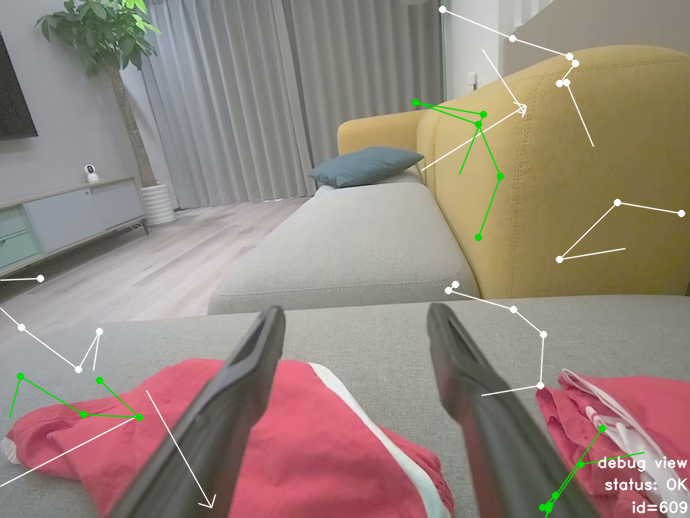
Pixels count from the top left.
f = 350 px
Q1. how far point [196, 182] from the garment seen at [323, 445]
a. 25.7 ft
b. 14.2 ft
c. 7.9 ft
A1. b

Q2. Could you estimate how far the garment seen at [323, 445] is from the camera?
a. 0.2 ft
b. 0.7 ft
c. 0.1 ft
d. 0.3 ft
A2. b

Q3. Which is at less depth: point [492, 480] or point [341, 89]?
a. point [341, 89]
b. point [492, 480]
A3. b

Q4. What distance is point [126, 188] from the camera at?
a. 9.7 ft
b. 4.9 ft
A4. a

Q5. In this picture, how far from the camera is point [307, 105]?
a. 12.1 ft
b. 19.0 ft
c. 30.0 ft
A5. a

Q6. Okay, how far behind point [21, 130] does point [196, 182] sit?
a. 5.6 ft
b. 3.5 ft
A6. a

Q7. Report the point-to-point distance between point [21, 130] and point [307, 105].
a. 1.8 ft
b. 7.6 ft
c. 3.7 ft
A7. b

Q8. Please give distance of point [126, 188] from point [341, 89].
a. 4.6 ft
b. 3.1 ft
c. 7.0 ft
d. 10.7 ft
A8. c

